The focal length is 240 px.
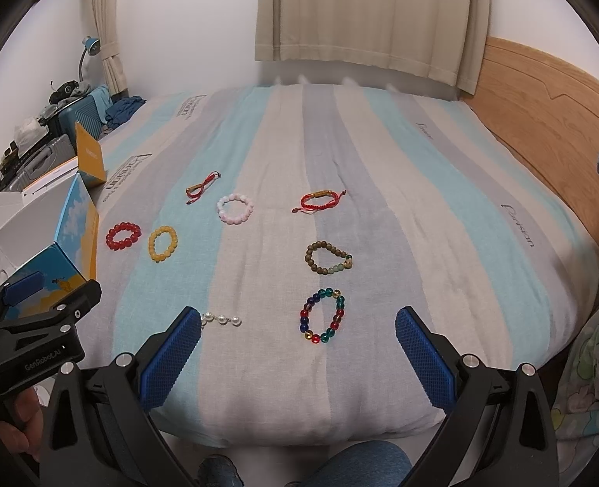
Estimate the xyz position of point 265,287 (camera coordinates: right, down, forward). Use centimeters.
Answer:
(-4.4, 5.7, 30.3)

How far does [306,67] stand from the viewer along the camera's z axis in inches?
40.36

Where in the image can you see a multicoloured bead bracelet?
(321, 315)

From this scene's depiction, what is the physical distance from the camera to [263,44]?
807 mm

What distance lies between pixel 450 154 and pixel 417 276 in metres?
0.555

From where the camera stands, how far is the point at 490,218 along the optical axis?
0.398 meters

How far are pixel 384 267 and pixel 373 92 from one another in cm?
108.0

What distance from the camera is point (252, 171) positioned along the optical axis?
1.636 feet

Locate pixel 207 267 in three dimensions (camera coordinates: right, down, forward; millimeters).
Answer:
(-130, 34, 321)

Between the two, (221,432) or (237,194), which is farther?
(237,194)

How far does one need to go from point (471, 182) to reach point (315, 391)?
2.017 feet

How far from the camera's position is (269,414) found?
0.658ft

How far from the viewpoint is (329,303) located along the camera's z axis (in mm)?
290

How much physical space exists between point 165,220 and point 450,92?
161.4cm

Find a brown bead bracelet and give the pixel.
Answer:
(328, 260)

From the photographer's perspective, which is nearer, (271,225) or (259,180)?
(271,225)

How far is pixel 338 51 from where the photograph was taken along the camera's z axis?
0.877 meters

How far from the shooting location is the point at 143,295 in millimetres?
283
